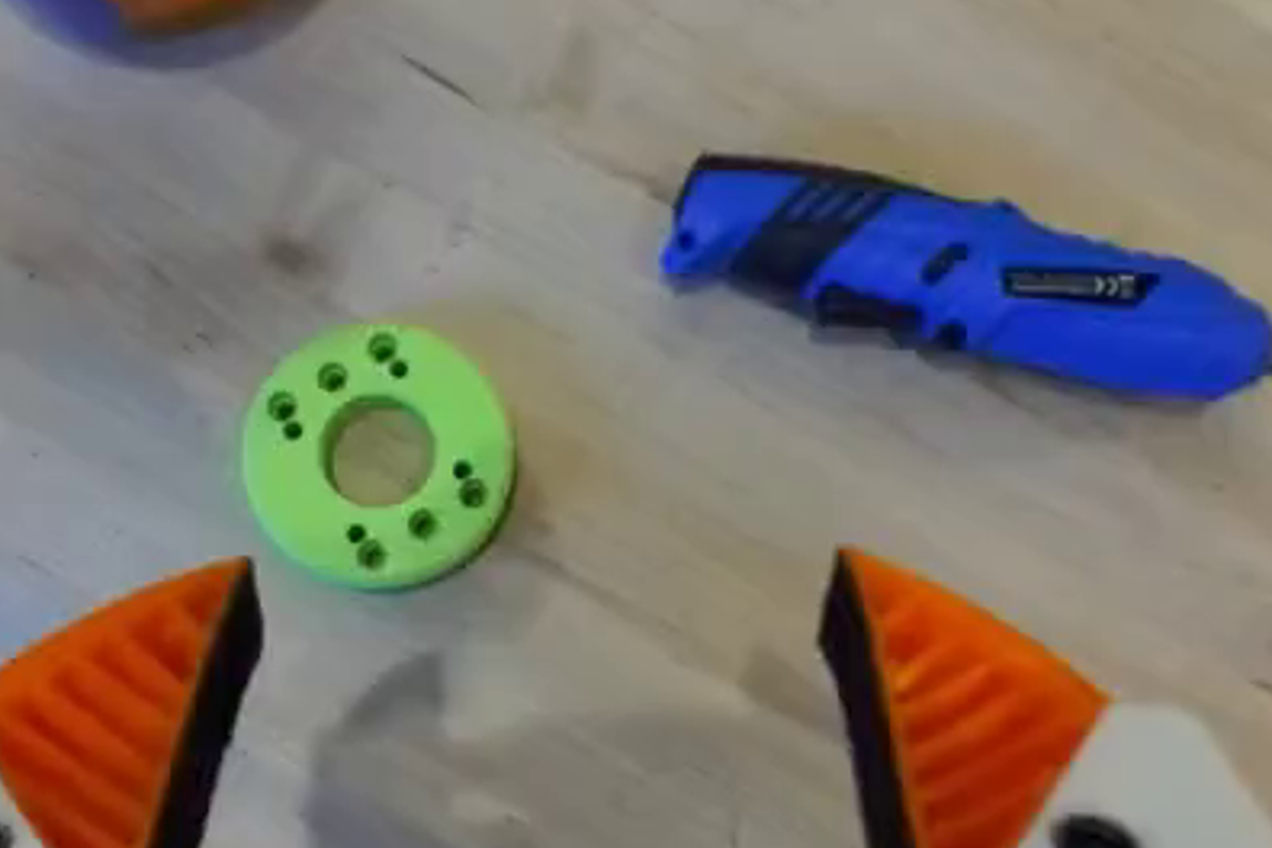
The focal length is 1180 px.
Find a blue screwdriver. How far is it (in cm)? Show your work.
Position in the image: (901, 258)
Edges: (971, 356), (1005, 202)
Size in the image = √((1005 - 971)² + (356 - 202)²) = 158 px
Actual size ≈ 5.1 cm
Distance = focal length · actual size / size in the image = 1180 · 5.1 / 158 = 38.1 cm
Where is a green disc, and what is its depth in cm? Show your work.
Position in the image: (380, 547)
Edges: (304, 347), (452, 568)
Size in the image = √((452 - 304)² + (568 - 347)²) = 266 px
Actual size ≈ 8.8 cm
Distance = focal length · actual size / size in the image = 1180 · 8.8 / 266 = 39.0 cm
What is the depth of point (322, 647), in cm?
39.4
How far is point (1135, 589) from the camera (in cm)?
40.6
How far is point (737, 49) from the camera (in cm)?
42.9
